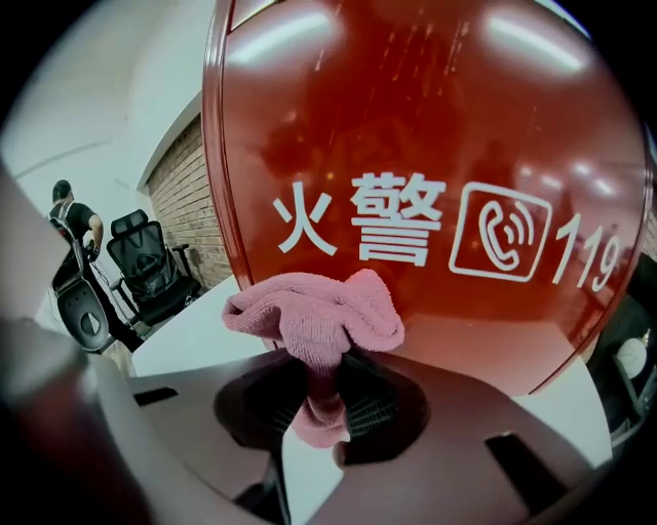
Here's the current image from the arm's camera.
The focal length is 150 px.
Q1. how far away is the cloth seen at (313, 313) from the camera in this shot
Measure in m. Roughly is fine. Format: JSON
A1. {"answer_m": 0.07}

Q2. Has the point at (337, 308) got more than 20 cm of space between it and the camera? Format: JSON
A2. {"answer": false}

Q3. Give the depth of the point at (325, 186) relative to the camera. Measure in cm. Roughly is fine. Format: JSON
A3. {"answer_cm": 6}

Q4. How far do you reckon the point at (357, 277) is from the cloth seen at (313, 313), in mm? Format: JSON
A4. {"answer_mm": 33}

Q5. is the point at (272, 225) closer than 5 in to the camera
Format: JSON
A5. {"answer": true}

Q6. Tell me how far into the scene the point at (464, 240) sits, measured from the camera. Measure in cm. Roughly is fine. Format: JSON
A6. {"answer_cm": 5}

